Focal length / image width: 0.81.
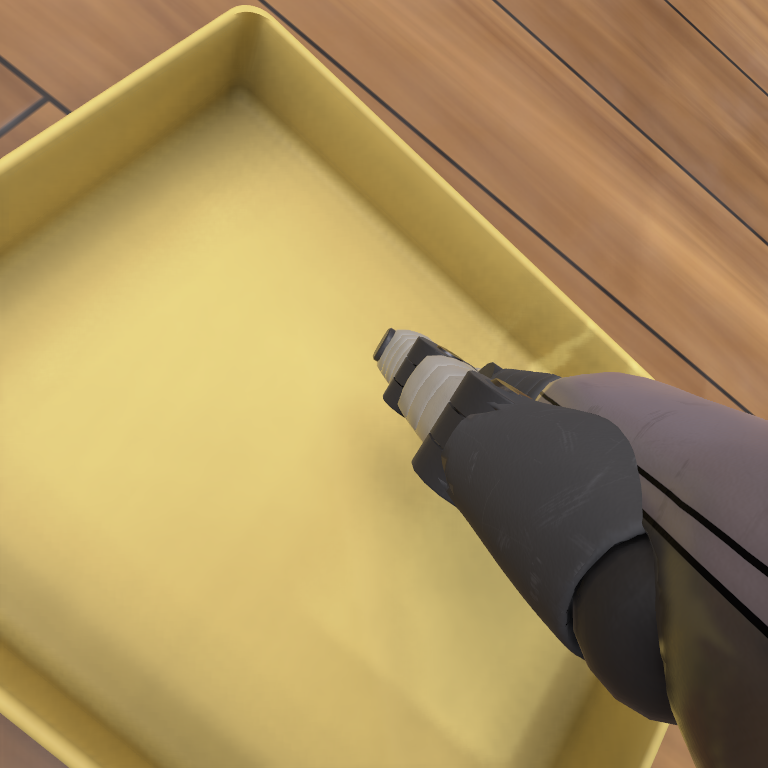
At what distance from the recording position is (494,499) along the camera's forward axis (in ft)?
0.300

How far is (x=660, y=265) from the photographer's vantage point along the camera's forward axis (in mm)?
310

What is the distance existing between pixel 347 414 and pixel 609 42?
265mm

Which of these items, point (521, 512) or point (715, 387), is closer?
point (521, 512)

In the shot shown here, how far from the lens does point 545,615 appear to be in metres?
0.082

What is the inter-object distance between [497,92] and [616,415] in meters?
0.257

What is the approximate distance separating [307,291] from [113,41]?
0.405ft

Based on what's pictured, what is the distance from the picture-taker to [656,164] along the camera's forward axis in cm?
32.9

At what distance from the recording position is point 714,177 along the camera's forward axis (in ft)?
1.121

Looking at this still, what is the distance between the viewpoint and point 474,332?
0.258 m

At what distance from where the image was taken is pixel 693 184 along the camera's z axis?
1.097 ft

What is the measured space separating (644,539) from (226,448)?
162 millimetres

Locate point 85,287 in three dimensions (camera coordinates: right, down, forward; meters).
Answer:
(-0.101, -0.033, 0.211)

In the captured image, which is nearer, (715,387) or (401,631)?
(401,631)

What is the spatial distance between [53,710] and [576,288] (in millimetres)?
250

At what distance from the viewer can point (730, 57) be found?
376 millimetres

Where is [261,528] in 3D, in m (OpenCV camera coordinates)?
(-0.041, 0.048, 0.209)

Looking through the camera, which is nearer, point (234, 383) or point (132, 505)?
point (132, 505)

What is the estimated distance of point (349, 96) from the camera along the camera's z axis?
0.218m

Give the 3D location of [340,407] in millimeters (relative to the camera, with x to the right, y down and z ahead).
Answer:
(-16, 9, 230)

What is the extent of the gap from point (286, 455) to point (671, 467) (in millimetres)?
160

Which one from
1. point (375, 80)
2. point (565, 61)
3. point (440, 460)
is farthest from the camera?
point (565, 61)

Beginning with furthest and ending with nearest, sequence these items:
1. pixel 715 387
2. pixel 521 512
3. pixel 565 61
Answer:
pixel 565 61 → pixel 715 387 → pixel 521 512
